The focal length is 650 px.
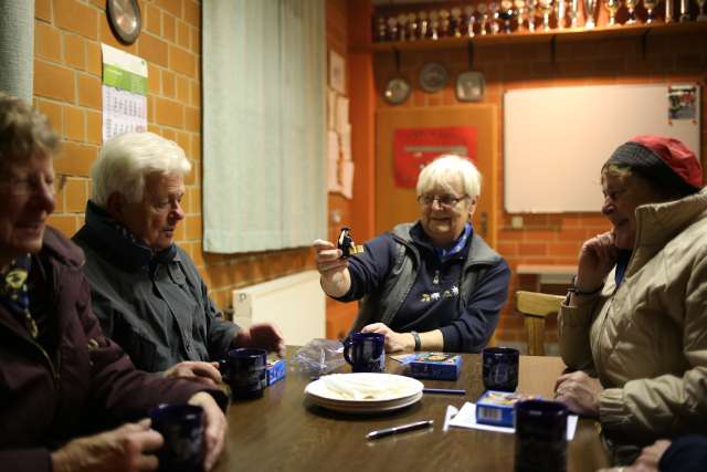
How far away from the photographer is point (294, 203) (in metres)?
3.69

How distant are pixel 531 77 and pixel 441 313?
306 cm

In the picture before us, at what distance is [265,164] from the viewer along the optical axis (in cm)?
330

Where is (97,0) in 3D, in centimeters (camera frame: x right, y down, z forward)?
(-84, -77, 214)

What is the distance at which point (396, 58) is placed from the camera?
5020 mm

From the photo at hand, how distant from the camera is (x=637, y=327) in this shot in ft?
4.33

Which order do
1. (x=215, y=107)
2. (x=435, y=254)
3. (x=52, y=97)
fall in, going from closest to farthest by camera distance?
(x=52, y=97) → (x=435, y=254) → (x=215, y=107)

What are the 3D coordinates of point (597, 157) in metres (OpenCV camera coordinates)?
(1.74, -0.56, 4.66)

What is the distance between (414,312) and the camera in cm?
230

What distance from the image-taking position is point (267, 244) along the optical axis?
3316 millimetres

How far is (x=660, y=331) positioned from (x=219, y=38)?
2.23 meters

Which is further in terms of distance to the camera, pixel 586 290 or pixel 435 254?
pixel 435 254

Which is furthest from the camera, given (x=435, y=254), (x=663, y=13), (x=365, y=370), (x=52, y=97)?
(x=663, y=13)

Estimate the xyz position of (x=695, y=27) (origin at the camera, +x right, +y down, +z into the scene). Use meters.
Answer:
(2.31, -1.41, 4.40)

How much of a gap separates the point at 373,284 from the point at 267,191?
114 cm

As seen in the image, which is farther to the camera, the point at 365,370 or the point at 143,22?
the point at 143,22

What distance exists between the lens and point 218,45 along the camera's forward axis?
2.84m

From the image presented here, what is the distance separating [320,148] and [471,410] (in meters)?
2.99

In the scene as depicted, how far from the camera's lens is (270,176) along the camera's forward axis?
3346 millimetres

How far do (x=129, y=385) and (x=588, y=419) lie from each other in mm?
882

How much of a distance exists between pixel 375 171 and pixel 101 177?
3540 mm

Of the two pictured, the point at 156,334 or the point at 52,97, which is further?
the point at 52,97

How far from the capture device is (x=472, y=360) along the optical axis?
175 centimetres
